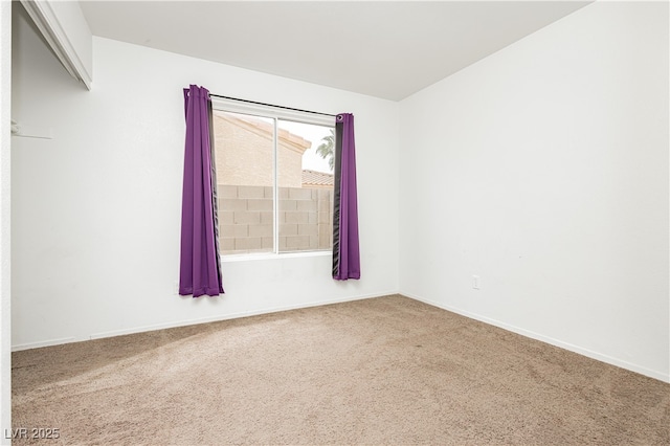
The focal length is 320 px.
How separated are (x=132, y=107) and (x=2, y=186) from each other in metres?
1.97

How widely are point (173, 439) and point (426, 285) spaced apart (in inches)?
112

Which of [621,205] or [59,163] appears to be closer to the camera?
[621,205]

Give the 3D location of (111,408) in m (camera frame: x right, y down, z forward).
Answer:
(-1.14, 0.95, 1.62)

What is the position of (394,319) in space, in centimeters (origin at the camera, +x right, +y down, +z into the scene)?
(56, 92, 301)

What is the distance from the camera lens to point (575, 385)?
183 cm

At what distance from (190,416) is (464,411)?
1.36m

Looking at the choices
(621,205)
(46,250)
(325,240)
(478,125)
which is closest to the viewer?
(621,205)

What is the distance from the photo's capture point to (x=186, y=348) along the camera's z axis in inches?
93.4

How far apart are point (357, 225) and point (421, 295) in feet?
3.65

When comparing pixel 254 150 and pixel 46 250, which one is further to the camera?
pixel 254 150

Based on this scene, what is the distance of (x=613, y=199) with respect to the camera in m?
2.08

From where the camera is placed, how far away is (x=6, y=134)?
1.03 metres

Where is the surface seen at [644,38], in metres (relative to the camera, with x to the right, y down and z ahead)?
(1.90, -1.13, 1.95)

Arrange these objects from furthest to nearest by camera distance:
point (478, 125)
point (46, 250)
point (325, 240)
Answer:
point (325, 240)
point (478, 125)
point (46, 250)

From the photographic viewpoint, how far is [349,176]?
354 centimetres

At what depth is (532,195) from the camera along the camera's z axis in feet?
8.35

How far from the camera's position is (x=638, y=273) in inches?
78.2

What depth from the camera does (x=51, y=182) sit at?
242 centimetres

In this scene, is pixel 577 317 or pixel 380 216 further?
pixel 380 216

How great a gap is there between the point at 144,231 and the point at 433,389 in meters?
2.52

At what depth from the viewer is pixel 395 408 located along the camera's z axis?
1.61 metres

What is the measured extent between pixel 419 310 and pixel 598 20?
8.89 ft
